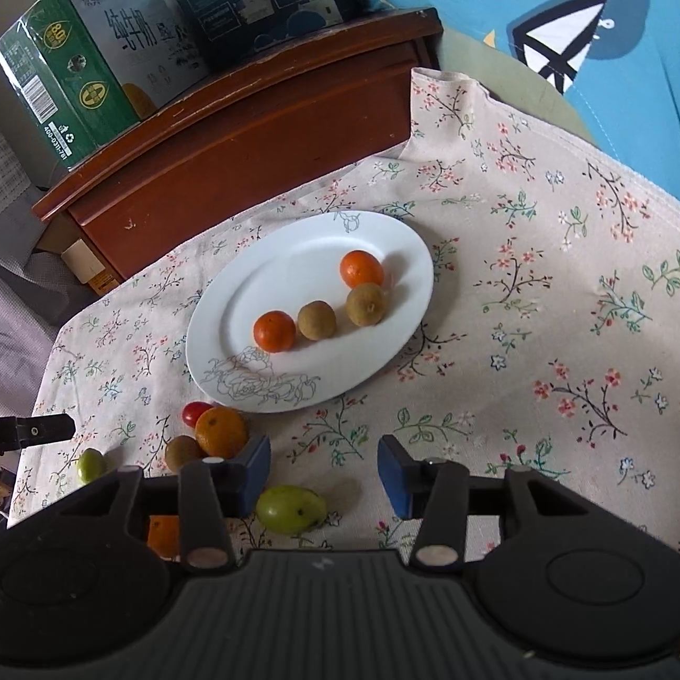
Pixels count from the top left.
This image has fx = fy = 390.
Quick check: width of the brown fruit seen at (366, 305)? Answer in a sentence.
A gripper closing on the brown fruit seen at (366, 305) needs an opening of about 2.7 cm.
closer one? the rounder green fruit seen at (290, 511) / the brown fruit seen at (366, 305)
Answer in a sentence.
From the camera's viewpoint, the closer of the rounder green fruit seen at (290, 511) and the brown fruit seen at (366, 305) is the rounder green fruit.
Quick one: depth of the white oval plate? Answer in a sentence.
Along the camera's viewing axis, the white oval plate is 33.7 cm out.
